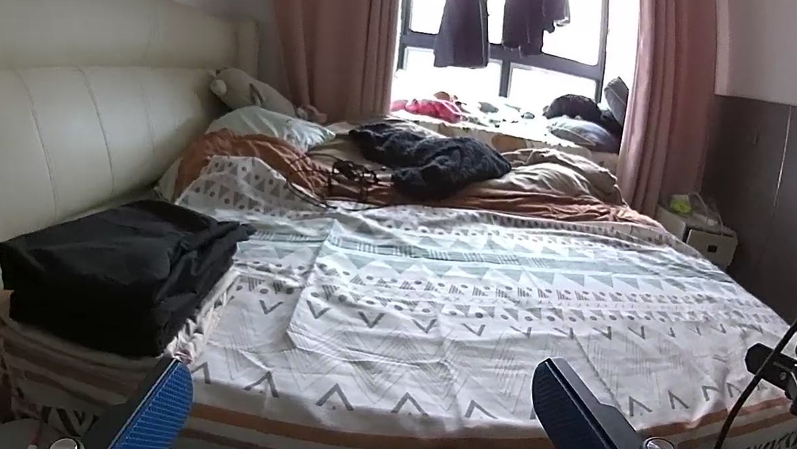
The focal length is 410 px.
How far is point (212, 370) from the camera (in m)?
0.461
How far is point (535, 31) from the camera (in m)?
2.094
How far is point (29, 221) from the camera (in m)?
0.683
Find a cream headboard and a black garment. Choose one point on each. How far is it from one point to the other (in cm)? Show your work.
Cream headboard: pixel (48, 92), depth ≈ 69.5 cm
Black garment: pixel (432, 168), depth ≈ 126.8 cm
Gap across the image ≈ 94.3 cm
Depth gap = 126.8 − 69.5 = 57.3 cm
Distance = √(gap across the image² + depth gap²) = √(94.3² + 57.3²) = 110.3 cm
